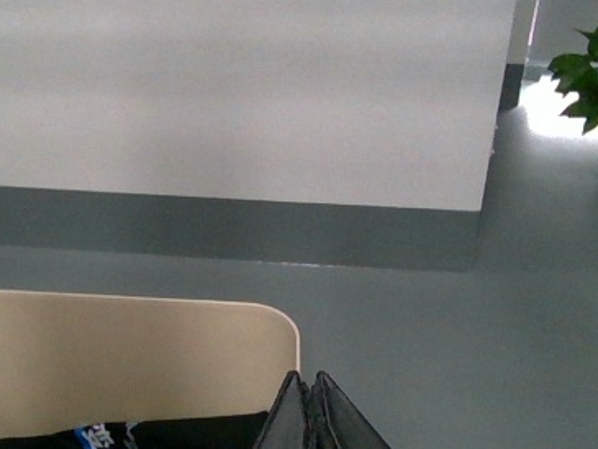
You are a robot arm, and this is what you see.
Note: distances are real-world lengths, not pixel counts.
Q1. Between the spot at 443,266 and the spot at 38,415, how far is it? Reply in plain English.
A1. Somewhere around 68.2 cm.

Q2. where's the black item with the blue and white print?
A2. inside the beige bin

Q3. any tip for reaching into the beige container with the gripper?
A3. Come in from above and keep the fingers clear of the raised rim.

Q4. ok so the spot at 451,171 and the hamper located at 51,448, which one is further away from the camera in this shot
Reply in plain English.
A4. The spot at 451,171 lies farther out.

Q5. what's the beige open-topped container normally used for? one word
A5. storage

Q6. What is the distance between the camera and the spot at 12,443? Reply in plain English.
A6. About 64.7 cm from the camera.

